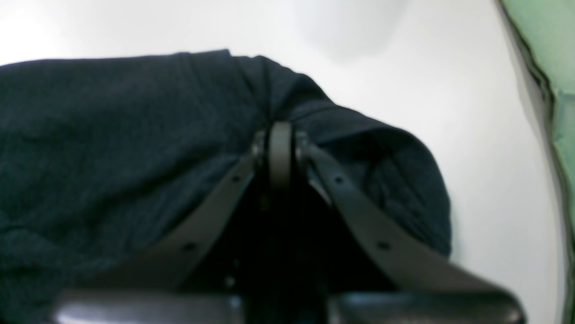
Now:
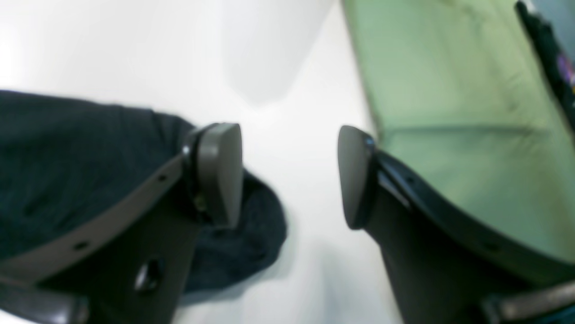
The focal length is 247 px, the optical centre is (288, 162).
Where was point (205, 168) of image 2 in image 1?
on the gripper
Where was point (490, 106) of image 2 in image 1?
out of view
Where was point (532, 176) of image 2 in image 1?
out of view
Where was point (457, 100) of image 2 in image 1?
out of view
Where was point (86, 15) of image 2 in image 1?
out of view
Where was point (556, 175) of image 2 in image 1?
out of view
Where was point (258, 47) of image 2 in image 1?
out of view
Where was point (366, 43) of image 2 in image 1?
out of view
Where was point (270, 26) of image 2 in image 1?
out of view
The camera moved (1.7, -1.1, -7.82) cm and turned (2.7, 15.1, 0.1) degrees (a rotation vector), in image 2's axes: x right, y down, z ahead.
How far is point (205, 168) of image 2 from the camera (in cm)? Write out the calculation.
In image 1: it moves with the camera, so can't triangulate
Depth by eye: about 7.9 cm
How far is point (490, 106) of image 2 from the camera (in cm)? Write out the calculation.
In image 1: out of view, so can't triangulate
Depth by eye: about 38.0 cm
